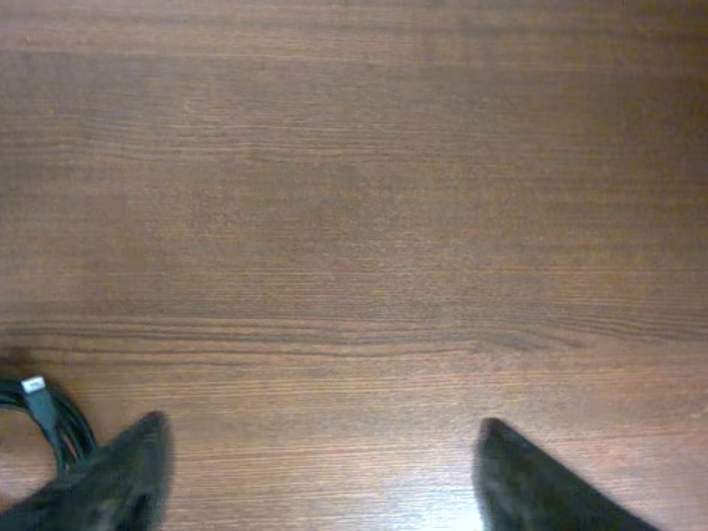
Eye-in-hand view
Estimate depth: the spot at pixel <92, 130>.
39.2 cm.

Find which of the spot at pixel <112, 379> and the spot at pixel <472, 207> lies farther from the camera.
The spot at pixel <472, 207>.

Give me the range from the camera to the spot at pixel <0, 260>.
35.3 cm.

